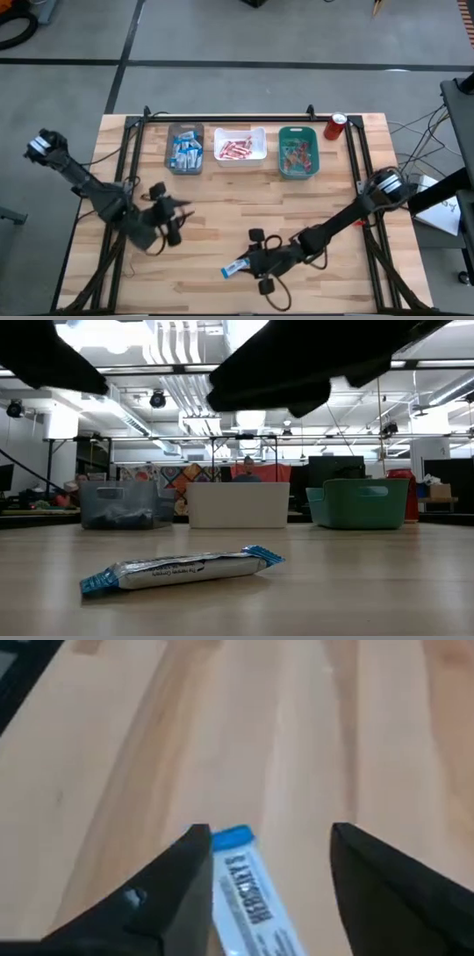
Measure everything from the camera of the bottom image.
**The gripper tips — how far from the bar at pixel (264, 941)? Roughly is fine.**
approximately 8 centimeters

